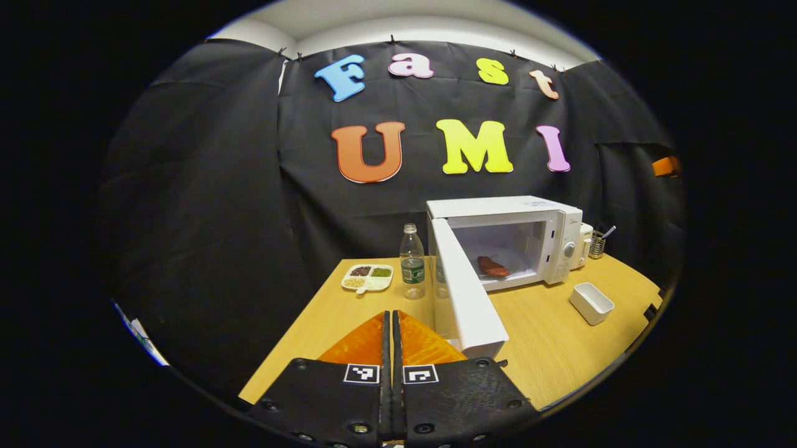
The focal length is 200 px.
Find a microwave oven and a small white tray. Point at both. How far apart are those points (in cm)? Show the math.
Microwave oven: at (524, 231), depth ~ 49.2 cm
Small white tray: at (375, 284), depth ~ 52.9 cm
Difference in the image plane ~ 46.1 cm
Depth difference = 52.9 - 49.2 = 3.7 cm
Straight-line distance = sqrt(difference in the image plane**2 + depth difference**2) = sqrt(46.1**2 + 3.7**2) = 46.2 cm
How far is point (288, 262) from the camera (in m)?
0.700
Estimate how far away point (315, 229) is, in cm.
76.5
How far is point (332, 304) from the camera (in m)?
0.448
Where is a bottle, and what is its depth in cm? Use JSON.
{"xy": [411, 251], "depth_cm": 45.4}
